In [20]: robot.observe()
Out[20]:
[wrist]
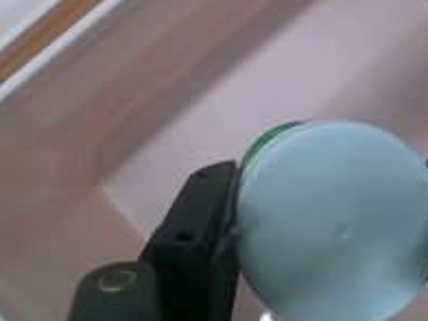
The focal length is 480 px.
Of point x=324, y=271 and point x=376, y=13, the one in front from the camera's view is point x=324, y=271.
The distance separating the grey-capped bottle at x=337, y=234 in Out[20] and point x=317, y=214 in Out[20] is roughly 0.5 cm.
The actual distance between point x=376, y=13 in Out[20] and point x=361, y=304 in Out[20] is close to 20.1 cm.
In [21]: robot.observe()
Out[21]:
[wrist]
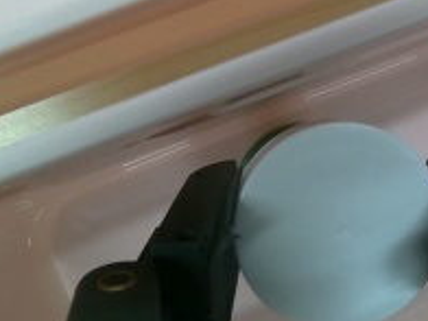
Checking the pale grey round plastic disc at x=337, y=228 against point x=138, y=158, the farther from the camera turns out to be point x=138, y=158.
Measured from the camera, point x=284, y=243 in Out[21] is 8.9 cm away.
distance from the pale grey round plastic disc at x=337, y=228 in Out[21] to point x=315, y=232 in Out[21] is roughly 0.4 cm
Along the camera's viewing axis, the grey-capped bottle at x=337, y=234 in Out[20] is 8.8 cm out.
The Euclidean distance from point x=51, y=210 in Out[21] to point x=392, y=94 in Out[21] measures 12.7 cm.
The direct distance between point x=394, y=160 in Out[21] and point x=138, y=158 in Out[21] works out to 10.4 cm.
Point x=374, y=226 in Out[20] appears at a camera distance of 8.7 cm.
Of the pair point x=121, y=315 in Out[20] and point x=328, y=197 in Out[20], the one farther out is point x=328, y=197 in Out[20].
